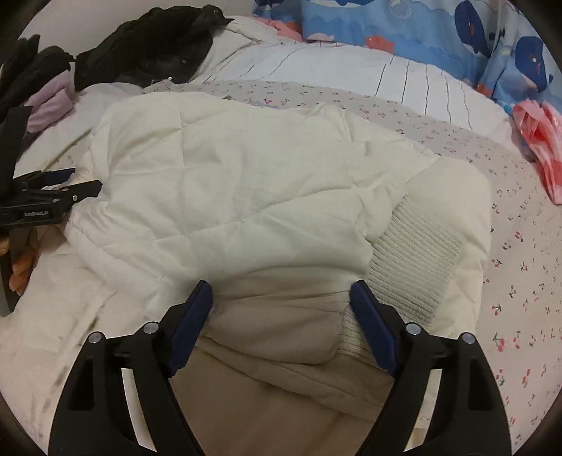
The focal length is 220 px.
At what distance from the camera does the point at (259, 394) appear?
A: 0.040m
B: 0.157m
C: 0.080m
D: 0.020m
C
At what distance from the camera does the point at (261, 381) appear?
A: 0.034m
B: 0.084m
C: 0.021m
D: 0.053m
B
At what distance from the camera does the point at (259, 270) appear?
A: 0.182m
B: 0.107m
B
At what distance from the camera does the point at (304, 261) appear?
A: 0.057m
B: 0.107m
B
